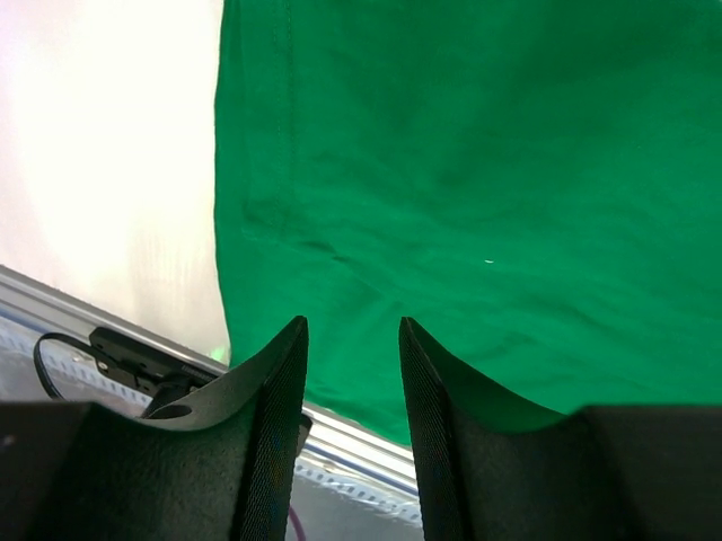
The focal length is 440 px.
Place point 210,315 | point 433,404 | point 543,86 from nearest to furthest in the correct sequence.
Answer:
point 433,404 < point 543,86 < point 210,315

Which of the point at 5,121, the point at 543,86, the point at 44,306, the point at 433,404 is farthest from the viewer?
the point at 44,306

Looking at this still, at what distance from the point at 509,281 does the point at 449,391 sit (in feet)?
0.438

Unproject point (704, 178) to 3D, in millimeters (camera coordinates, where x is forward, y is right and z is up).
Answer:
(152, 119, 33)

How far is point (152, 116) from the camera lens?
21.4 cm

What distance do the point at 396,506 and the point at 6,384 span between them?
46.2 cm

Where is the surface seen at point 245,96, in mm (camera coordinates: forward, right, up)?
(189, -50, 76)

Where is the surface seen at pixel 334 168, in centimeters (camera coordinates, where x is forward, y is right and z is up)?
(19.8, -1.2, 4.7)

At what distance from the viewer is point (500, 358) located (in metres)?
0.246

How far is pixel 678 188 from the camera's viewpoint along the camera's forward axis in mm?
157

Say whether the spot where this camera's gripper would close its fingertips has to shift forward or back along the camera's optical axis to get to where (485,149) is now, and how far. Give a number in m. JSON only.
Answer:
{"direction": "forward", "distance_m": 0.019}

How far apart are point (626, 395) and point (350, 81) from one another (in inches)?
8.28

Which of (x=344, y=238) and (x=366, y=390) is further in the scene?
(x=366, y=390)

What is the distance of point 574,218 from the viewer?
6.93 inches

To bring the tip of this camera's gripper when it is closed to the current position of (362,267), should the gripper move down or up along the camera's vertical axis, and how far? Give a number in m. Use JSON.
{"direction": "up", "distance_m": 0.021}

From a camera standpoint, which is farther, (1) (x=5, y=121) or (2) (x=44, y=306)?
(2) (x=44, y=306)

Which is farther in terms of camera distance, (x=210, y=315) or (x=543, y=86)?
(x=210, y=315)

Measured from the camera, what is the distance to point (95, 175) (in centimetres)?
25.3

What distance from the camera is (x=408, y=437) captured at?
0.319 metres

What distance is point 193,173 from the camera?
0.754ft

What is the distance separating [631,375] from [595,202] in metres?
0.106

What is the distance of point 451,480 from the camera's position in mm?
70

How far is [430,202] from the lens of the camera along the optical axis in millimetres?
191

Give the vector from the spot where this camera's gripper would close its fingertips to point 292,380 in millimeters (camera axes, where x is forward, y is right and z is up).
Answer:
(-41, -14, -8)

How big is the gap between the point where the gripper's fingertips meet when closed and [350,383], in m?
0.171

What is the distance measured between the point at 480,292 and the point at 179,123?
167 mm

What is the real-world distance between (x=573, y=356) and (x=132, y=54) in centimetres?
25.5
